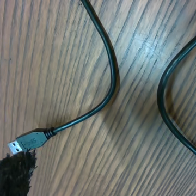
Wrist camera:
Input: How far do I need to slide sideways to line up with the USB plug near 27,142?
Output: Just about 3.3 in to the left.
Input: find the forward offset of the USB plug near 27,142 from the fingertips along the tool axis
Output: That'd be 2.1 in.
